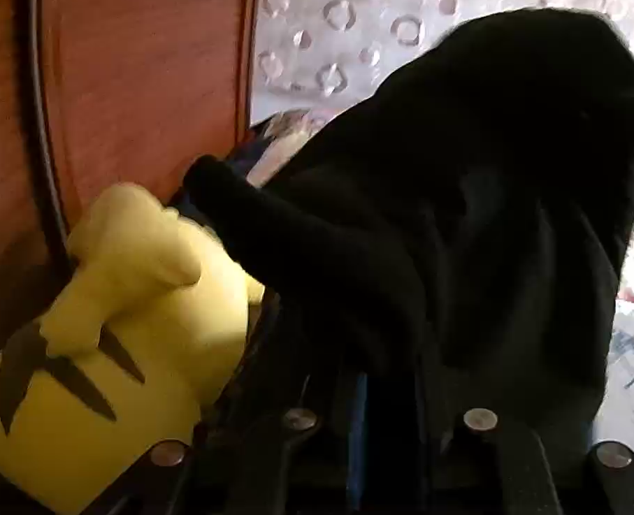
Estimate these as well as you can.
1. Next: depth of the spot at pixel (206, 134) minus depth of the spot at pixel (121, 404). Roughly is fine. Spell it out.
Sixty centimetres.
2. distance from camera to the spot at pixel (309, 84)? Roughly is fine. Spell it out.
One hundred eighty-five centimetres.
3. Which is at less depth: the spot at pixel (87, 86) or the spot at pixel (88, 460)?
The spot at pixel (88, 460).
